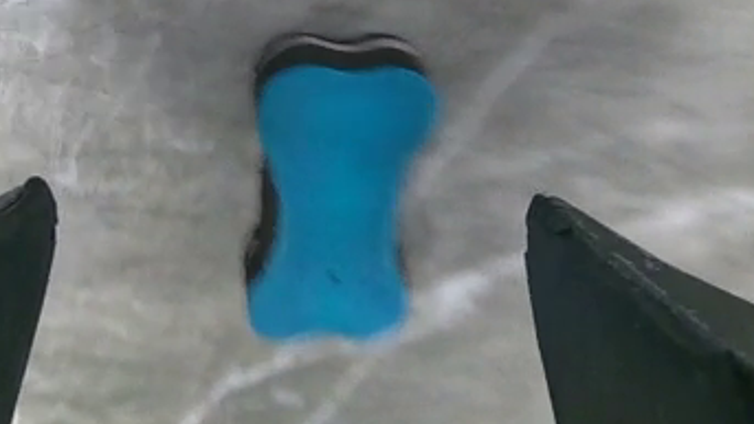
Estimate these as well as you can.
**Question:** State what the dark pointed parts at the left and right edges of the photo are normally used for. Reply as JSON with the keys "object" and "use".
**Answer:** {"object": "gripper fingers", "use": "grasping and holding objects"}

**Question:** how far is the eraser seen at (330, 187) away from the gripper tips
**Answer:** 3 centimeters

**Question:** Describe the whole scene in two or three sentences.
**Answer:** A blue object with a black layer beneath it, shaped with a narrow waist and wider ends, lies on a grey surface with pale, marble-like streaks. Two dark gripper fingers reach in from the left and right edges of the view, with the object between them. The image is slightly blurry.

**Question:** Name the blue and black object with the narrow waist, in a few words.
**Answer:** Probably a whiteboard eraser

